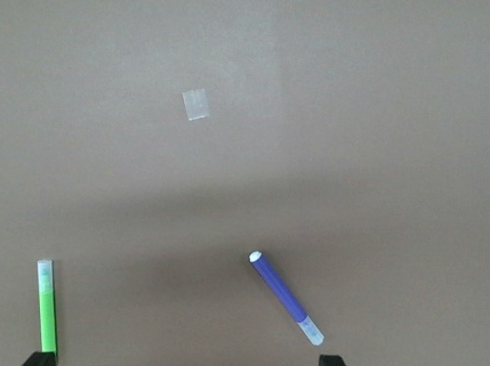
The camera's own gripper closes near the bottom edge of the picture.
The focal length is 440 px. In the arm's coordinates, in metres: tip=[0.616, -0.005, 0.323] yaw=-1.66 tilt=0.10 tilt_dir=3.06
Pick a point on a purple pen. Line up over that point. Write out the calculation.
Purple pen: pixel (284, 298)
Spot straight below the gripper: (207, 196)
Error right in the picture ~ 0.086 m
Error up in the picture ~ -0.117 m
Picture right, in the arm's axes = (cos(yaw), sin(yaw)) = (cos(-1.66), sin(-1.66)) = (-0.089, -0.996)
Picture up, in the arm's axes = (-sin(yaw), cos(yaw)) = (0.996, -0.089)
Move = error right * picture right + error up * picture up = 0.086 * (-0.089, -0.996) + (-0.117) * (0.996, -0.089) = (-0.124, -0.075) m
New position = tip + move = (0.616, -0.005) + (-0.124, -0.075) = (0.492, -0.080) m
Length of the move = sqrt((-0.124)**2 + (-0.075)**2) = 0.145 m
Lined up before the move (within 0.02 m)? 0.145 >= 0.02, so no
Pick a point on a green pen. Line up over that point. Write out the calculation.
Green pen: pixel (47, 308)
Spot straight below the gripper: (207, 196)
Error right in the picture ~ -0.189 m
Error up in the picture ~ -0.128 m
Picture right, in the arm's axes = (cos(yaw), sin(yaw)) = (cos(-1.66), sin(-1.66)) = (-0.089, -0.996)
Picture up, in the arm's axes = (-sin(yaw), cos(yaw)) = (0.996, -0.089)
Move = error right * picture right + error up * picture up = -0.189 * (-0.089, -0.996) + (-0.128) * (0.996, -0.089) = (-0.111, 0.200) m
New position = tip + move = (0.616, -0.005) + (-0.111, 0.200) = (0.505, 0.195) m
Length of the move = sqrt((-0.111)**2 + 0.200**2) = 0.229 m
Lined up before the move (within 0.02 m)? 0.229 >= 0.02, so no
